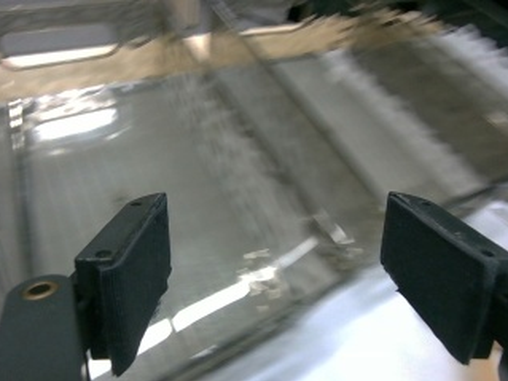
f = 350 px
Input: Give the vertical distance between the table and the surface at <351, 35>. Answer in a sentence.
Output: Relative to the table, the height of the surface at <351, 35> is 4.3 centimetres.
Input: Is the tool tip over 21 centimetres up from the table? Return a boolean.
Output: False.
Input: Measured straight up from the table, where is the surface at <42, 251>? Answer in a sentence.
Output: Measured up from the table, the surface at <42, 251> is at 0.0 centimetres.
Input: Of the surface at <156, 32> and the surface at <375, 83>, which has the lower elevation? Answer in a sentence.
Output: Of the surface at <156, 32> and the surface at <375, 83>, the surface at <375, 83> is lower.
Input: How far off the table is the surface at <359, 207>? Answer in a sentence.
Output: Measured up from the table, the surface at <359, 207> is at 6.0 centimetres.
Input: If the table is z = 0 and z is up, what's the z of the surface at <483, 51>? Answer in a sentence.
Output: Measured up from the table, the surface at <483, 51> is at 3.6 centimetres.
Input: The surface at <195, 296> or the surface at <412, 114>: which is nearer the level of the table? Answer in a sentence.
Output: The one that's lower is the surface at <195, 296>.
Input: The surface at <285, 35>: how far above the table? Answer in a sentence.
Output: The surface at <285, 35> is 2.4 centimetres above the table.
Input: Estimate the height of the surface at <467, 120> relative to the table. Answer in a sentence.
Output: The surface at <467, 120> is 6.0 centimetres above the table.
